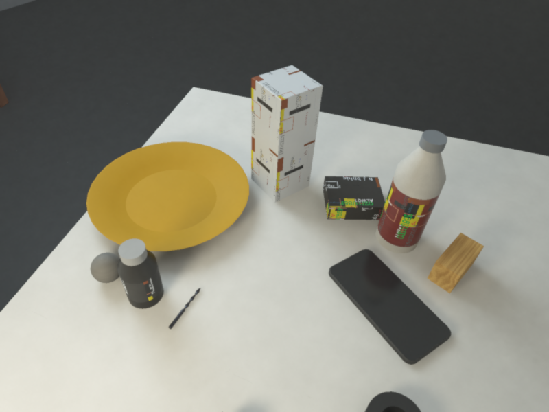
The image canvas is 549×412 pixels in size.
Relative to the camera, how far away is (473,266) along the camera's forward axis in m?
0.60

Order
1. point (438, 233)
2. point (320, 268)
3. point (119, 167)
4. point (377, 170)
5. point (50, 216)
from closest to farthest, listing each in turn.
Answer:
point (320, 268), point (438, 233), point (119, 167), point (377, 170), point (50, 216)

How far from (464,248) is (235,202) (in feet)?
1.10

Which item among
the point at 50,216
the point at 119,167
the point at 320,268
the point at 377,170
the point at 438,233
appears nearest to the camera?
the point at 320,268

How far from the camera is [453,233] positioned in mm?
647

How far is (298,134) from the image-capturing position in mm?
607

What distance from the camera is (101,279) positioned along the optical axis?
53.6 cm

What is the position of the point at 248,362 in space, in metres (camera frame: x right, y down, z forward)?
(-0.031, 0.183, 0.490)

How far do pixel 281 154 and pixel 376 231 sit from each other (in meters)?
0.18

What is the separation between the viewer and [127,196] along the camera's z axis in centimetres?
66.9

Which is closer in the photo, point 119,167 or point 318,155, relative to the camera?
point 119,167

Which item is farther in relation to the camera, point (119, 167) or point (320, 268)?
point (119, 167)

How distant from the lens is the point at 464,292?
572 mm

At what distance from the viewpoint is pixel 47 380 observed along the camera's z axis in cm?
46.6

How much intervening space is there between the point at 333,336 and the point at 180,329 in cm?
18.8

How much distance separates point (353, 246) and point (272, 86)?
0.840 ft

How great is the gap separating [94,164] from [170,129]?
143.0 cm

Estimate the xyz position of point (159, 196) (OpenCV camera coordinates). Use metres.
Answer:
(-0.184, -0.015, 0.671)

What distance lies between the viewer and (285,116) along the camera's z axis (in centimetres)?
56.9

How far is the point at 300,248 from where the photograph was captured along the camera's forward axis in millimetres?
614

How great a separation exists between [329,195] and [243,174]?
0.473ft

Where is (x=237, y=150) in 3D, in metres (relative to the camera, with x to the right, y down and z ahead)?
(-0.068, -0.101, 0.769)
